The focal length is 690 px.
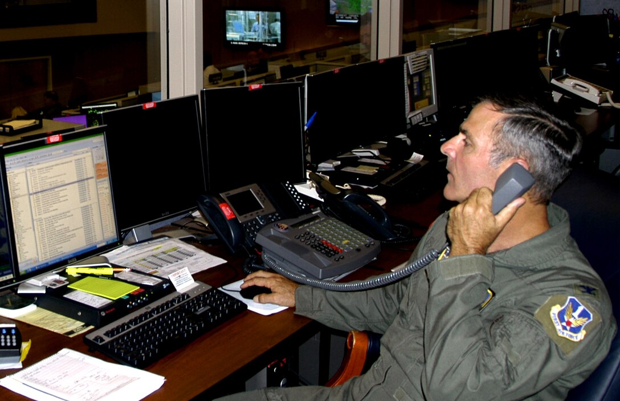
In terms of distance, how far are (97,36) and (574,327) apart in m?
4.85

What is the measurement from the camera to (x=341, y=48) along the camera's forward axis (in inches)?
203

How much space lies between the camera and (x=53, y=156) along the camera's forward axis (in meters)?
1.77

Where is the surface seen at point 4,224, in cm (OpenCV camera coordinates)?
(-74, 6, 168)

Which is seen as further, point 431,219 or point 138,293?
point 431,219

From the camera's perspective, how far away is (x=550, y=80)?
16.5 feet

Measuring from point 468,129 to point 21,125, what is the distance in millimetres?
1678

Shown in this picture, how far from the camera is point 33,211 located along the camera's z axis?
1737 mm

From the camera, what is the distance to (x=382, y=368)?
1654 millimetres

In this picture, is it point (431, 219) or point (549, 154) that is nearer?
point (549, 154)

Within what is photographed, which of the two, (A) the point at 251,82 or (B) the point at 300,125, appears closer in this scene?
(B) the point at 300,125

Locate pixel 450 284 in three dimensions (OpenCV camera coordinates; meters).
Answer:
(0.29, 0.17, 1.44)

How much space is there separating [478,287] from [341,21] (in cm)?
395

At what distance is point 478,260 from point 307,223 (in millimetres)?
810

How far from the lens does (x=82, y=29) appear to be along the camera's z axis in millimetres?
5398

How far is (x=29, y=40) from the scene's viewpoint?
16.4ft

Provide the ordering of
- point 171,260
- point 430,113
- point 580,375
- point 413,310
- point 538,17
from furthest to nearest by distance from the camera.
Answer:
point 538,17, point 430,113, point 171,260, point 413,310, point 580,375

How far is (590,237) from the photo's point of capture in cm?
172

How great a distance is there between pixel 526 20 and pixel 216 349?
20.9 feet

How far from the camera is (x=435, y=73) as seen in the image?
375 cm

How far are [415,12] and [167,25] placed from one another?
3.62 metres

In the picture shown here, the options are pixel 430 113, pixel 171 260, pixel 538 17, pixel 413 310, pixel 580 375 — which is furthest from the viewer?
pixel 538 17

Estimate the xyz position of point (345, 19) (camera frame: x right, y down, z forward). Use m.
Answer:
(0.26, -1.30, 5.00)
